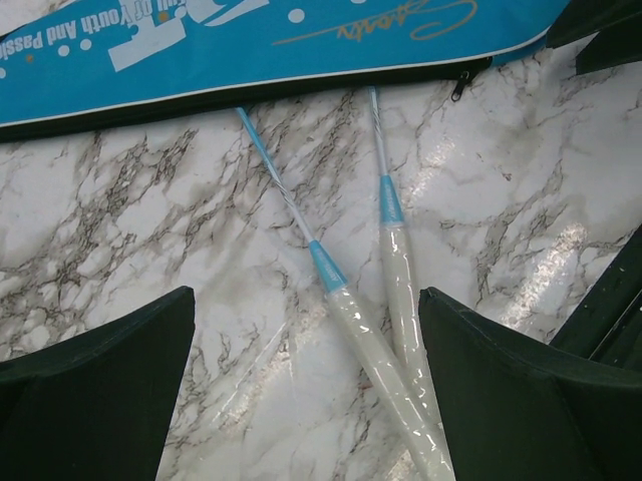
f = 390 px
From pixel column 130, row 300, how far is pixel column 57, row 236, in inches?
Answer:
Somewhere around 4.3 inches.
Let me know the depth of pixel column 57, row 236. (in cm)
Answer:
40.0 centimetres.
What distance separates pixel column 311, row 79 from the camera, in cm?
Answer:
It's roughly 35.7 centimetres from the lens.
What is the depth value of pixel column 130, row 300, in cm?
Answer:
The camera is 37.6 centimetres from pixel column 130, row 300.
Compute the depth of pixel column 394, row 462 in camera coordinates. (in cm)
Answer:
Its depth is about 31.7 centimetres.
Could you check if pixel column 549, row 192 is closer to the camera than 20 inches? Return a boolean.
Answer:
True
